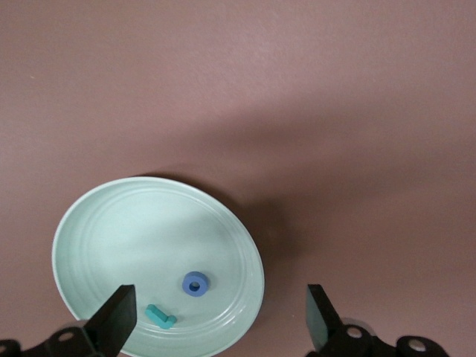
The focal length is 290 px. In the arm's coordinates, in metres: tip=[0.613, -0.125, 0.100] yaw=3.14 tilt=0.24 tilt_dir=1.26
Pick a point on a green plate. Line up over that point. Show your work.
Green plate: at (111, 216)
Going straight down, the gripper lands at: (235, 223)
Gap right in the image ≈ -0.118 m
Gap up in the image ≈ -0.002 m
Image right, in the arm's axes = (cos(yaw), sin(yaw)) = (cos(3.14), sin(3.14)) = (-1.000, 0.002)
Image up, in the arm's axes = (-sin(yaw), cos(yaw)) = (-0.002, -1.000)
Move = gap right * image right + gap up * image up = -0.118 * (-1.000, 0.002) + (-0.002) * (-0.002, -1.000) = (0.118, 0.002) m
Target = tip + move = (0.613, -0.125) + (0.118, 0.002) = (0.731, -0.123) m
Distance to move = sqrt(0.118^2 + 0.002^2) = 0.118 m
Lined up before the move (within 0.02 m)? 0.118 >= 0.02, so no
